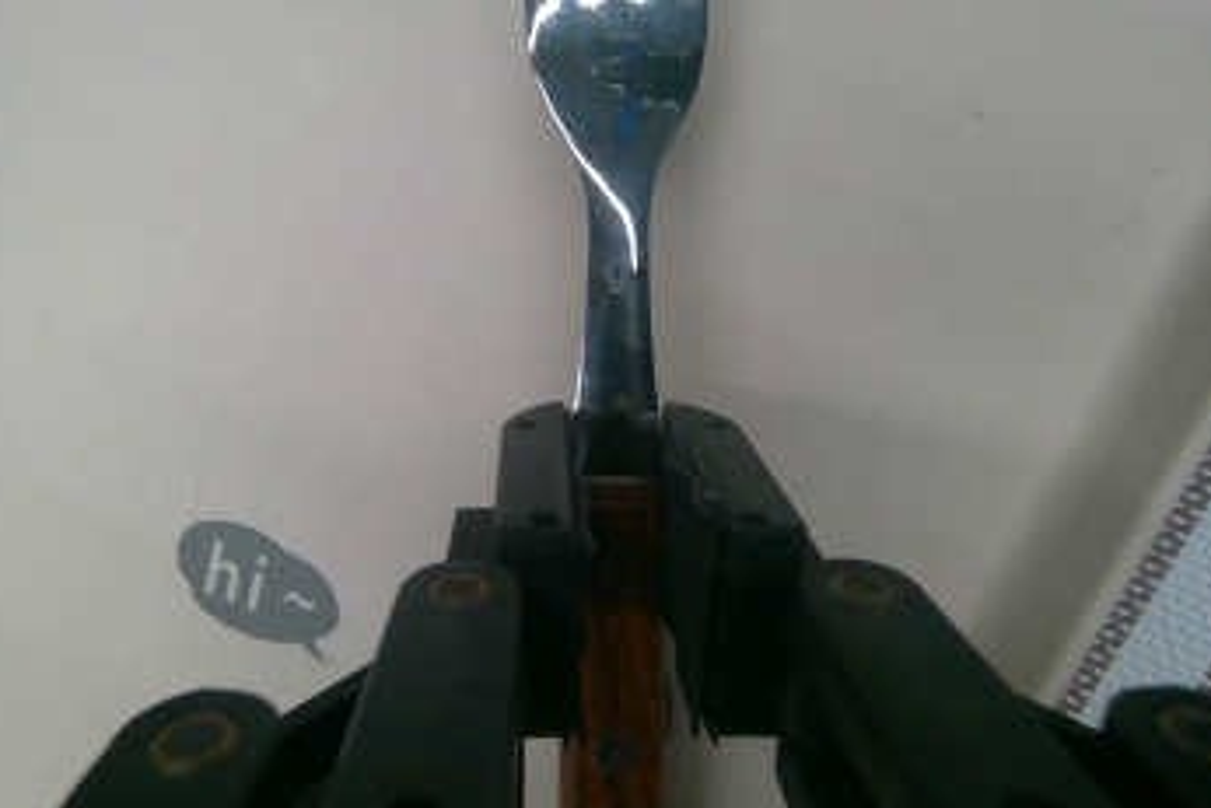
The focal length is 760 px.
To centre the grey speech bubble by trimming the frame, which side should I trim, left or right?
right
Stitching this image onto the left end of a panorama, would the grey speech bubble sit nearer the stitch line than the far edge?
no
